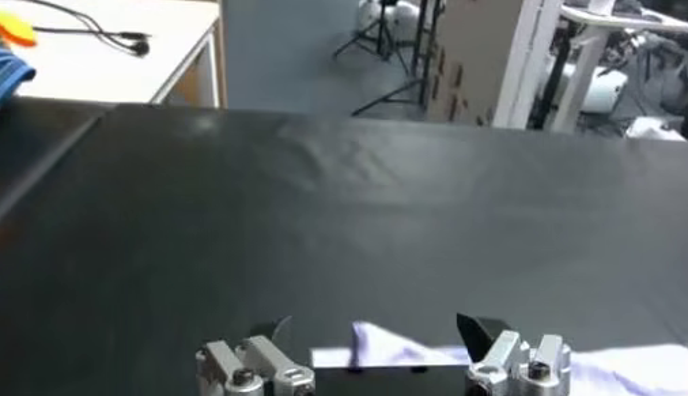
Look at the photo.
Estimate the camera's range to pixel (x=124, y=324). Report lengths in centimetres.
30.3 centimetres

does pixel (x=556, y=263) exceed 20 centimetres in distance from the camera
yes

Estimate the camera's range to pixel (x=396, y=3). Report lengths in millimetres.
3625 millimetres

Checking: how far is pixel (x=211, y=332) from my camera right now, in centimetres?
30.2 centimetres

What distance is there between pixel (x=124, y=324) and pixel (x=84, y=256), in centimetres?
8.5 centimetres

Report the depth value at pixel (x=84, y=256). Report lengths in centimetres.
35.4 centimetres

